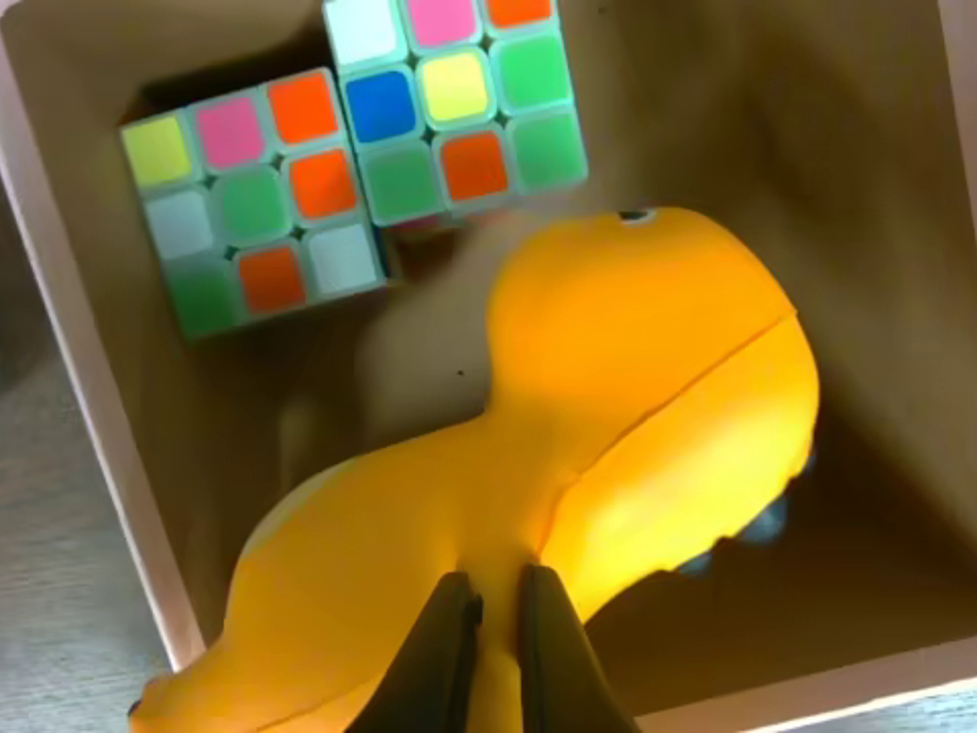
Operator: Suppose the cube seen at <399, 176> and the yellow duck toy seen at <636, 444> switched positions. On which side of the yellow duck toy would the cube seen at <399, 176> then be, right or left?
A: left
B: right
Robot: B
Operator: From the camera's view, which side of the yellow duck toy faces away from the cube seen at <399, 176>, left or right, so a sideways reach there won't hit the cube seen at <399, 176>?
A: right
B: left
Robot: A
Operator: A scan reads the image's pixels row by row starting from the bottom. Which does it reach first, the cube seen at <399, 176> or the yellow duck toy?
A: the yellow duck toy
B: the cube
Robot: A
